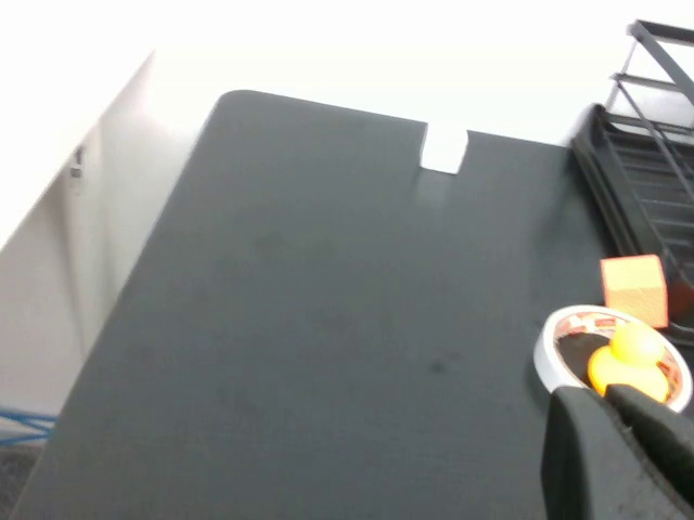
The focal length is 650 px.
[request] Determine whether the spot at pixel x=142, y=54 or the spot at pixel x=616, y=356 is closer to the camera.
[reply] The spot at pixel x=616, y=356.
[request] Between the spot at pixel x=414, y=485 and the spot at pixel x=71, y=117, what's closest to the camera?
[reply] The spot at pixel x=414, y=485.
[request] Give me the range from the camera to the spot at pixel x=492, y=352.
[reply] 17.1 in.
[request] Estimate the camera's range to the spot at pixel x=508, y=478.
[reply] 14.1 in.
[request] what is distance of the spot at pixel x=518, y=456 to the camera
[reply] 14.6 in.
